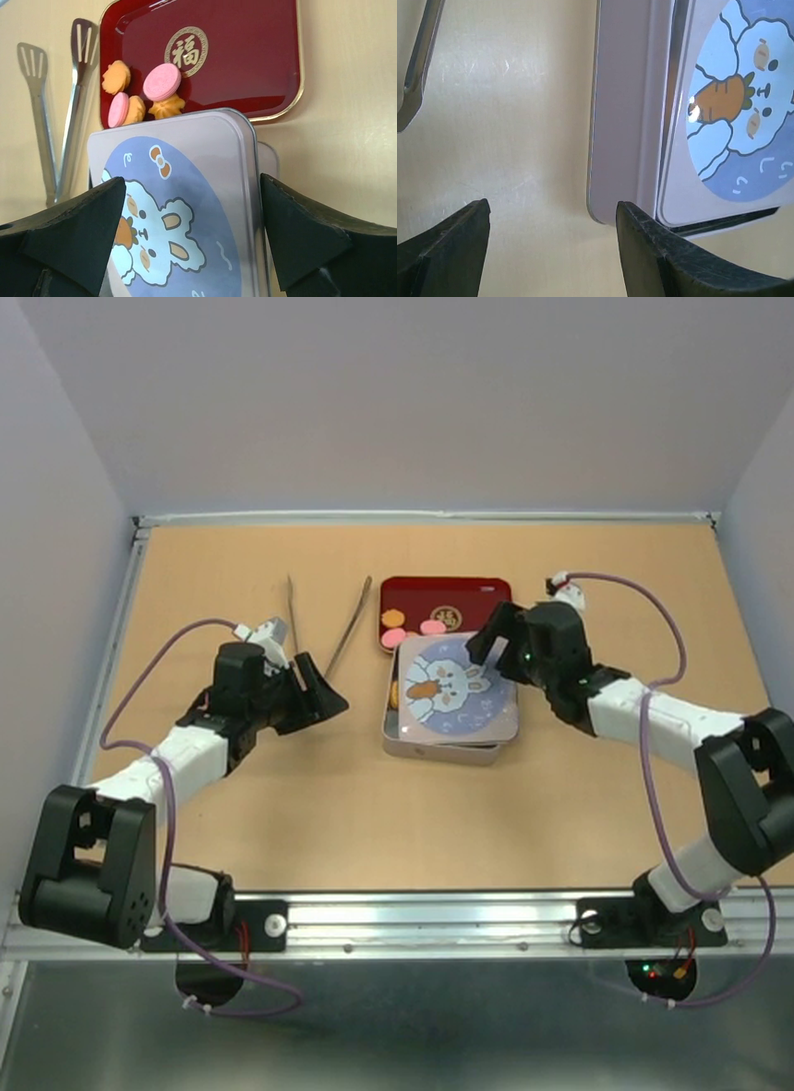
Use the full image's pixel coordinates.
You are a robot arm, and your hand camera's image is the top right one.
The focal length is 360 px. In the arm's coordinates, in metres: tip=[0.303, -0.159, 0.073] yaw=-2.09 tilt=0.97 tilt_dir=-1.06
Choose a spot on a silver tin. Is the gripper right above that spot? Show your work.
Silver tin: at (624, 80)
Spot straight below the gripper: (484, 187)
Error right in the image ≈ 0.076 m
Error up in the image ≈ 0.062 m
Image right, in the arm's axes = (cos(yaw), sin(yaw)) = (cos(-2.09), sin(-2.09)) = (-0.496, -0.868)
Image up, in the arm's axes = (-sin(yaw), cos(yaw)) = (0.868, -0.496)
Move = error right × image right + error up × image up = 0.076 × (-0.496, -0.868) + 0.062 × (0.868, -0.496) = (0.016, -0.097) m
New position = tip + move = (0.303, -0.159) + (0.016, -0.097) = (0.319, -0.256) m
Length of the move = √(0.016² + (-0.097)²) = 0.098 m
Lined up (within 0.02 m)? 0.098 ≥ 0.02, so no
